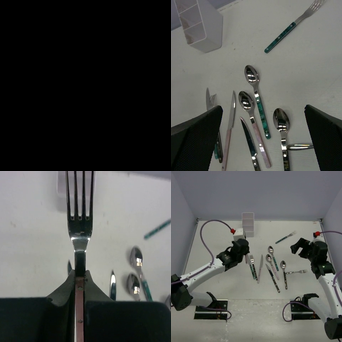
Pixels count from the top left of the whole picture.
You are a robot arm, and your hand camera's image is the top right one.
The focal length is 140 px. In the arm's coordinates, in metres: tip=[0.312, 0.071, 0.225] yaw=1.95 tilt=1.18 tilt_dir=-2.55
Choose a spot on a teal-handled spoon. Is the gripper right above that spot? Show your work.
Teal-handled spoon: at (259, 105)
Going straight down, the gripper lands at: (305, 115)
Error right in the picture ≈ -0.119 m
Error up in the picture ≈ 0.029 m
Picture right, in the arm's axes = (cos(yaw), sin(yaw)) = (cos(1.95), sin(1.95)) = (-0.370, 0.929)
Picture up, in the arm's axes = (-sin(yaw), cos(yaw)) = (-0.929, -0.370)
Move = error right × picture right + error up × picture up = -0.119 × (-0.370, 0.929) + 0.029 × (-0.929, -0.370) = (0.017, -0.121) m
Target = tip + move = (0.312, 0.071) + (0.017, -0.121) = (0.329, -0.050) m
Distance to move = √(0.017² + (-0.121)²) = 0.122 m
Lined up (within 0.02 m)? 0.122 ≥ 0.02, so no
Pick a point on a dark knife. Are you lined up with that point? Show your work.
Dark knife: at (250, 143)
Going straight down, the gripper lands at: (305, 115)
Error right in the picture ≈ -0.150 m
Error up in the picture ≈ -0.072 m
Picture right, in the arm's axes = (cos(yaw), sin(yaw)) = (cos(1.95), sin(1.95)) = (-0.370, 0.929)
Picture up, in the arm's axes = (-sin(yaw), cos(yaw)) = (-0.929, -0.370)
Move = error right × picture right + error up × picture up = -0.150 × (-0.370, 0.929) + (-0.072) × (-0.929, -0.370) = (0.122, -0.113) m
Target = tip + move = (0.312, 0.071) + (0.122, -0.113) = (0.434, -0.042) m
Distance to move = √(0.122² + (-0.113)²) = 0.166 m
Lined up (within 0.02 m)? 0.166 ≥ 0.02, so no
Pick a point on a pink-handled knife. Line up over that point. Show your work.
Pink-handled knife: at (230, 125)
Going straight down, the gripper lands at: (305, 115)
Error right in the picture ≈ -0.220 m
Error up in the picture ≈ -0.025 m
Picture right, in the arm's axes = (cos(yaw), sin(yaw)) = (cos(1.95), sin(1.95)) = (-0.370, 0.929)
Picture up, in the arm's axes = (-sin(yaw), cos(yaw)) = (-0.929, -0.370)
Move = error right × picture right + error up × picture up = -0.220 × (-0.370, 0.929) + (-0.025) × (-0.929, -0.370) = (0.105, -0.195) m
Target = tip + move = (0.312, 0.071) + (0.105, -0.195) = (0.417, -0.124) m
Distance to move = √(0.105² + (-0.195)²) = 0.221 m
Lined up before the move (within 0.02 m)? 0.221 ≥ 0.02, so no
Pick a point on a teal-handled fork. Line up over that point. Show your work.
Teal-handled fork: at (282, 35)
Going straight down, the gripper lands at: (305, 115)
Error right in the picture ≈ -0.047 m
Error up in the picture ≈ 0.223 m
Picture right, in the arm's axes = (cos(yaw), sin(yaw)) = (cos(1.95), sin(1.95)) = (-0.370, 0.929)
Picture up, in the arm's axes = (-sin(yaw), cos(yaw)) = (-0.929, -0.370)
Move = error right × picture right + error up × picture up = -0.047 × (-0.370, 0.929) + 0.223 × (-0.929, -0.370) = (-0.190, -0.126) m
Target = tip + move = (0.312, 0.071) + (-0.190, -0.126) = (0.122, -0.055) m
Distance to move = √((-0.190)² + (-0.126)²) = 0.228 m
Lined up before the move (within 0.02 m)? 0.228 ≥ 0.02, so no
